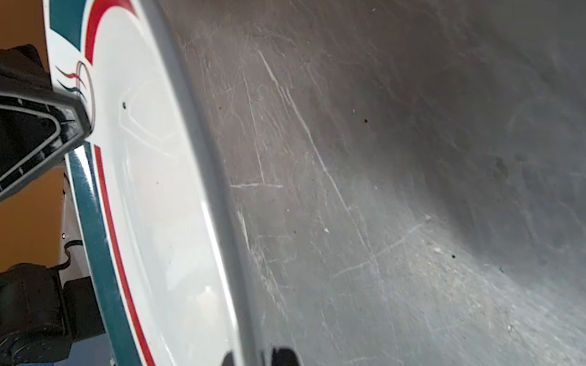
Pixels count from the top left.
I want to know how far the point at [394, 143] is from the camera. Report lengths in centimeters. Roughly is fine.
Maybe 24cm.
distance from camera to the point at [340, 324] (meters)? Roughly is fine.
The camera is 0.29m from the point at [340, 324].
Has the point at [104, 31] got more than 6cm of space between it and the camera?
yes
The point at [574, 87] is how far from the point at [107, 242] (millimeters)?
Just about 201mm.
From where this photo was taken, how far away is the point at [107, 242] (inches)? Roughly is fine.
I'd say 8in.
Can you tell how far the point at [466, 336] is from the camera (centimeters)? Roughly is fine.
Somewhere near 22cm.
